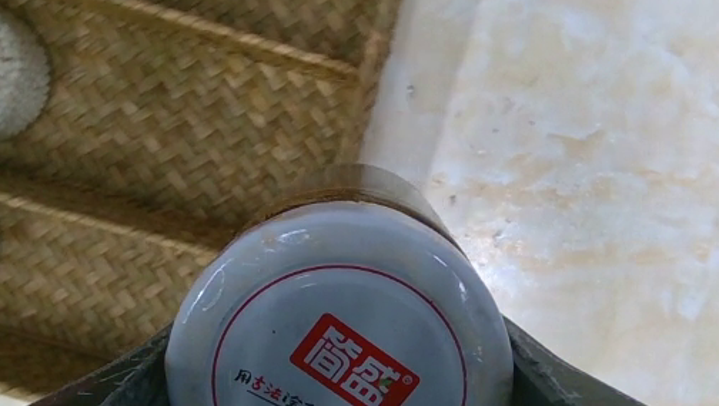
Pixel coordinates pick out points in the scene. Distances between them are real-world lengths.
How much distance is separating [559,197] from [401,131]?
85 millimetres

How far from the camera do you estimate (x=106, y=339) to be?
0.314 m

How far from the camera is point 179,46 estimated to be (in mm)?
299

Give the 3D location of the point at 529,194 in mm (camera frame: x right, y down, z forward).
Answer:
(84, -4, 306)

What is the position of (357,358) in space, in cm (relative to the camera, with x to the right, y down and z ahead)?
(0.0, 2.6, 10.3)

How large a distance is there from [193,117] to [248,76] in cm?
3.4

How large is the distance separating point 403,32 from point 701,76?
5.76 inches

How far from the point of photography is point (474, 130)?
0.303m

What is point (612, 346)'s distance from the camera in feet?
1.023

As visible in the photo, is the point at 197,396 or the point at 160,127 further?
the point at 160,127

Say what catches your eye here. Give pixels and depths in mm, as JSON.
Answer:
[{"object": "brown woven tray", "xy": [186, 47], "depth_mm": 299}, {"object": "red logo", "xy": [338, 368], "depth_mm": 104}]

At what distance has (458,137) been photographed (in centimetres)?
30.3

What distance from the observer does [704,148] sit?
30.3 cm

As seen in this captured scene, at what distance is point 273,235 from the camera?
103 mm

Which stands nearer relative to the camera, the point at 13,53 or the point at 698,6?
the point at 13,53

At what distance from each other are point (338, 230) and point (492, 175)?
0.215m

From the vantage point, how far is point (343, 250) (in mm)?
101

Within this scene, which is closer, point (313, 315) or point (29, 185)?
point (313, 315)
